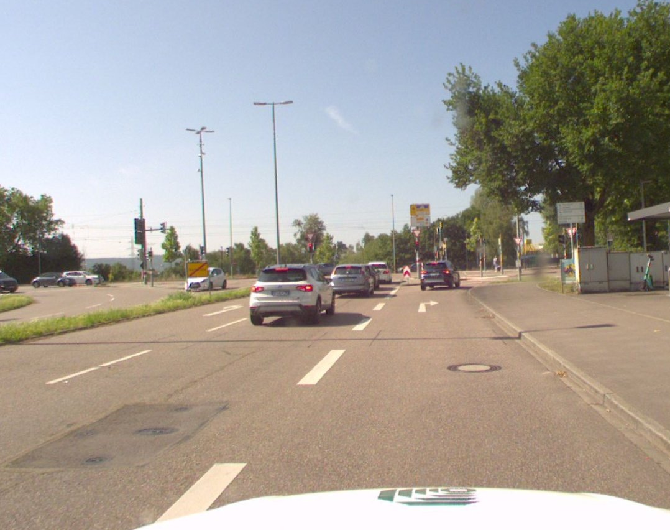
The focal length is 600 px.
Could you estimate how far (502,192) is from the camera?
941 inches

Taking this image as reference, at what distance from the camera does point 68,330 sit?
1584 cm

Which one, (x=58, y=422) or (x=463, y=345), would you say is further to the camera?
(x=463, y=345)

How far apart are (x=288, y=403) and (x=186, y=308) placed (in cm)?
1658

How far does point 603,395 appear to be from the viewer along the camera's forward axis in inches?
241

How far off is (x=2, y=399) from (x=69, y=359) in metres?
3.09

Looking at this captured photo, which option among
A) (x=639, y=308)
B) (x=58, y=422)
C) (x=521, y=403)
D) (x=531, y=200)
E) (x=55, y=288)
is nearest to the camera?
(x=521, y=403)

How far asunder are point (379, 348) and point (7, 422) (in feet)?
19.3

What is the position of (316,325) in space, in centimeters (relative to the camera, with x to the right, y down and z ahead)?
(-34, 149, 1519)

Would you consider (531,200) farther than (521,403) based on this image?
Yes

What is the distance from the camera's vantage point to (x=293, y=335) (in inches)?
523

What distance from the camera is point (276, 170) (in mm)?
40978

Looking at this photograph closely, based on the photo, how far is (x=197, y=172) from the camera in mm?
58770

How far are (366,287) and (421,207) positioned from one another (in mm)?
25429

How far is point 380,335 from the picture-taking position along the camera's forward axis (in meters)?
12.6

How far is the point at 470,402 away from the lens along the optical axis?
20.9 ft

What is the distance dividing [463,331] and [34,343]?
9132 millimetres

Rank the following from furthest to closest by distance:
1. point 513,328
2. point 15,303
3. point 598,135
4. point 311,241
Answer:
1. point 311,241
2. point 15,303
3. point 598,135
4. point 513,328

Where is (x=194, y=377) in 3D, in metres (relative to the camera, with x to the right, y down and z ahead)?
(-1.89, 1.55, 8.82)

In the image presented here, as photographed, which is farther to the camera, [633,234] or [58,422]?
[633,234]

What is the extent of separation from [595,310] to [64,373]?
11509 millimetres

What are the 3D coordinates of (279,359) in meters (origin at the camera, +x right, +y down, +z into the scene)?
(-0.81, 1.51, 10.01)

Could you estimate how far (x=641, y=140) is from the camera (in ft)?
62.0
